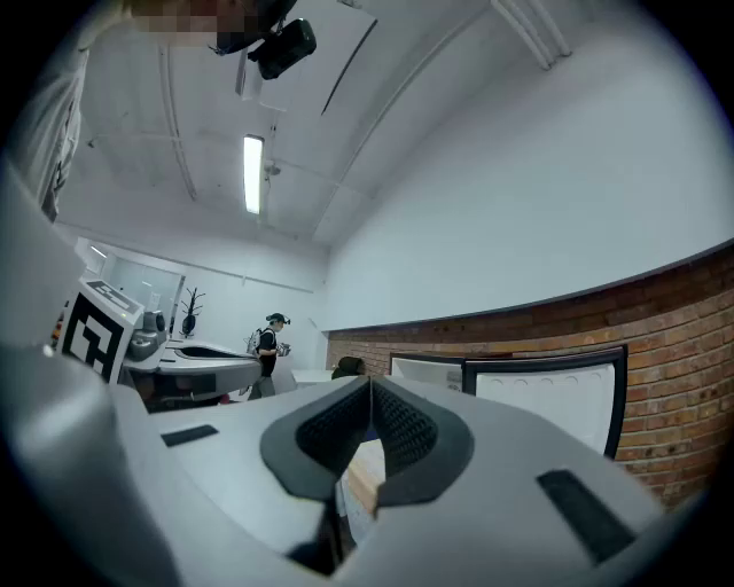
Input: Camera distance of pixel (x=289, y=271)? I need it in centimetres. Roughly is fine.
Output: 300 centimetres
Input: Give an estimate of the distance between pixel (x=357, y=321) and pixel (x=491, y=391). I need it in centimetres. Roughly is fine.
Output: 151 centimetres
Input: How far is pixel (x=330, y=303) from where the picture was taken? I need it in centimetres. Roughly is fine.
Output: 273 centimetres
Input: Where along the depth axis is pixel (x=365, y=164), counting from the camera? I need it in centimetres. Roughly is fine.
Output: 172 centimetres
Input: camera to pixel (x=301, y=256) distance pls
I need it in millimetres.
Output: 3152 millimetres
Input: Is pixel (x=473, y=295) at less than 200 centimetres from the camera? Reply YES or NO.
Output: YES
